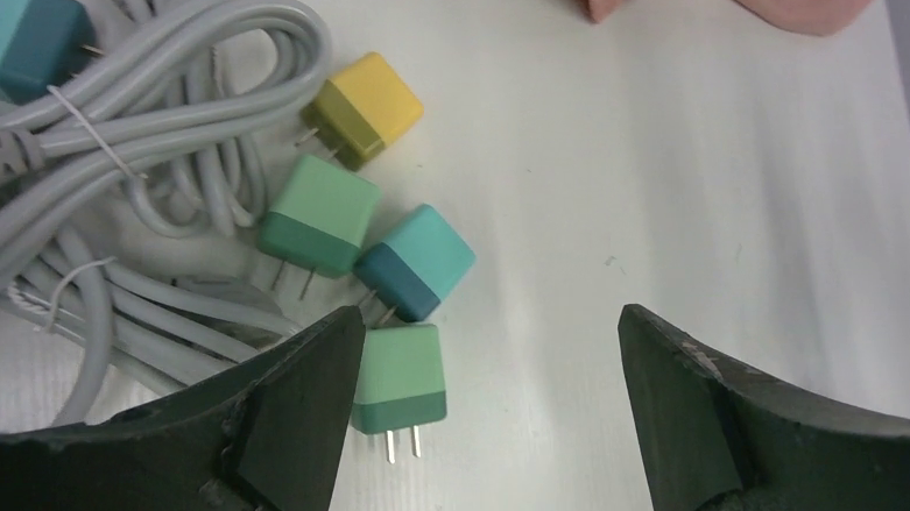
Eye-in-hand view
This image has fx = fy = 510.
Q1. Is the teal plug at 44,34 less than 10 cm from where the fingers end? Return a boolean.
A1. False

Q2. Robot, is the yellow plug at 364,109 under 11 cm from your finger tips? Return a boolean.
A2. False

